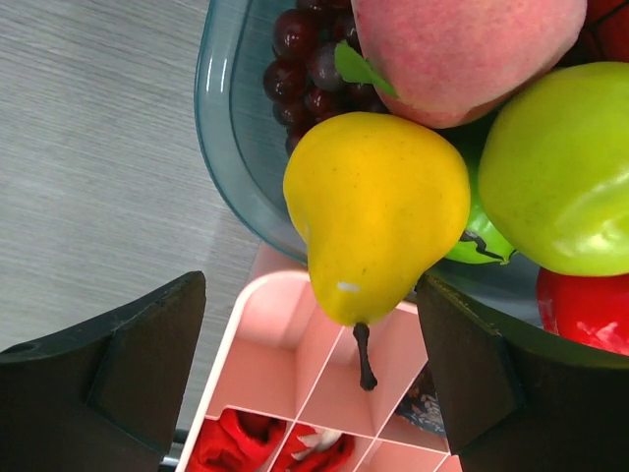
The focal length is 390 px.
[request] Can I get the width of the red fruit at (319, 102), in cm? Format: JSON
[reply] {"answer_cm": 1.4}
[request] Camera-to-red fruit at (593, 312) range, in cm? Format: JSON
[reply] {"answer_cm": 15.5}
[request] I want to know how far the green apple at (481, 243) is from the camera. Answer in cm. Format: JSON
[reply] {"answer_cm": 18.8}
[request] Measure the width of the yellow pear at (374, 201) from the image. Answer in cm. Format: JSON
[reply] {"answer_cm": 6.8}
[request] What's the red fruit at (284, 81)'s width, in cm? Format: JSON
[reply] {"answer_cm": 2.0}
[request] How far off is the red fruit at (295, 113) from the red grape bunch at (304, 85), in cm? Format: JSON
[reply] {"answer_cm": 1.6}
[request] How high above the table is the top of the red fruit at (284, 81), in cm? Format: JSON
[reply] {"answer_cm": 5.7}
